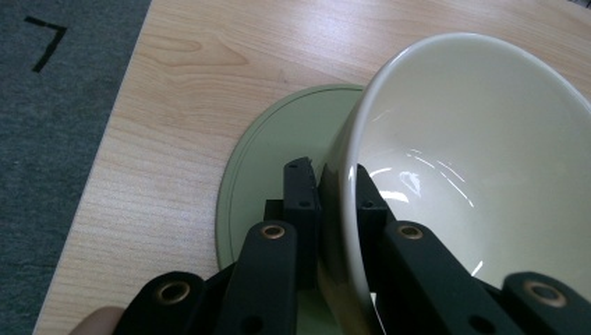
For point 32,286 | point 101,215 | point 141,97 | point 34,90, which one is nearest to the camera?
point 101,215

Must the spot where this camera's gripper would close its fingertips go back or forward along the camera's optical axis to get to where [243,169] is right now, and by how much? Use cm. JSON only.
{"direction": "forward", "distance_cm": 2.3}

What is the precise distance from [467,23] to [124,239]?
28.7 centimetres

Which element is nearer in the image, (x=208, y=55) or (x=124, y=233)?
(x=124, y=233)

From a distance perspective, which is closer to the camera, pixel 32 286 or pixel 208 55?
pixel 208 55

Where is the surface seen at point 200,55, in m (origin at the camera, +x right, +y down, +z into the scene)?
(-0.050, -0.059, 0.158)

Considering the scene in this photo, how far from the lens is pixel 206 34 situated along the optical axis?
0.539 ft

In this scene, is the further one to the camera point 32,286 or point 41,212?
point 41,212

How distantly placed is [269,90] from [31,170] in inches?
30.32

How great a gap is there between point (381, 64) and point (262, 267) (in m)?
0.17

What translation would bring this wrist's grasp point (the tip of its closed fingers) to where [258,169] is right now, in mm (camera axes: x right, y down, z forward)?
(-27, -7, 25)

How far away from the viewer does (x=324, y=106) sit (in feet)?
0.54

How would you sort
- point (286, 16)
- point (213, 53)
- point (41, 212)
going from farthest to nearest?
point (41, 212) → point (286, 16) → point (213, 53)

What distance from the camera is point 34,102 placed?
725mm

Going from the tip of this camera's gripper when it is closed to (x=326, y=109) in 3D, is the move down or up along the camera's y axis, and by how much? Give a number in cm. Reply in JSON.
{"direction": "up", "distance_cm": 3.9}

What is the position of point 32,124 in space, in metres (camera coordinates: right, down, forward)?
(-0.619, -0.101, 0.706)

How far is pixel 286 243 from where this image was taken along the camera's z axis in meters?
0.07

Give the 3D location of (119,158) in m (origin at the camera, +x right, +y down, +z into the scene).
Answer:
(-0.074, -0.004, 0.126)

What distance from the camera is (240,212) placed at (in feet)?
0.42

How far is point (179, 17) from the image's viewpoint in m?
0.16

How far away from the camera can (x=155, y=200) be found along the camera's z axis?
0.12 meters

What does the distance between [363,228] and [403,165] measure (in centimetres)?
8.8

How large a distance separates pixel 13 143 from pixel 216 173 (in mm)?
815

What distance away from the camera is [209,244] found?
4.88 inches

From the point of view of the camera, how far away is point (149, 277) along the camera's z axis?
11.4 cm

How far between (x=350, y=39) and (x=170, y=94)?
0.12 metres

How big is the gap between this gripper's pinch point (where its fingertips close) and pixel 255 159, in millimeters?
40
